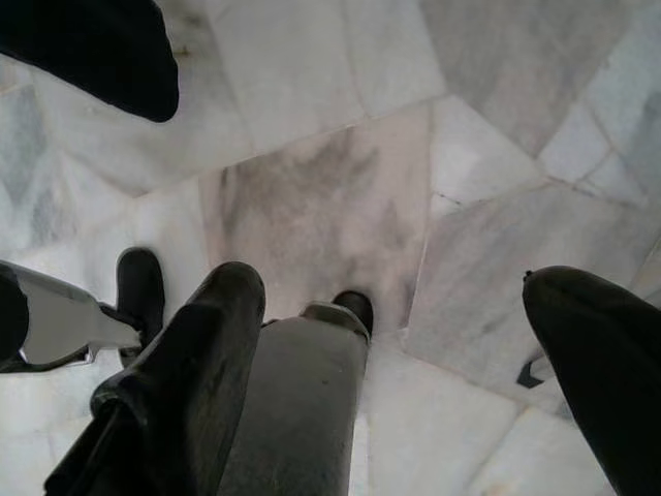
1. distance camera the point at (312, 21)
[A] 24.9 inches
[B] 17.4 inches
[A] 24.9 inches
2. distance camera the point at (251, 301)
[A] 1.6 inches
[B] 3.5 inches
[B] 3.5 inches
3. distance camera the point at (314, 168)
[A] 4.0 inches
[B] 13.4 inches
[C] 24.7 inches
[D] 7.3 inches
[C] 24.7 inches
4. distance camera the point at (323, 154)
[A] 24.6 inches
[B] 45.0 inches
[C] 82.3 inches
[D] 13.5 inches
[A] 24.6 inches
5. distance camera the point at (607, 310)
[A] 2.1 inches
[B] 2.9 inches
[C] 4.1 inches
[B] 2.9 inches
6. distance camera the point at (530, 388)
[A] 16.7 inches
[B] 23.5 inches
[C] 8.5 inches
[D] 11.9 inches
[B] 23.5 inches
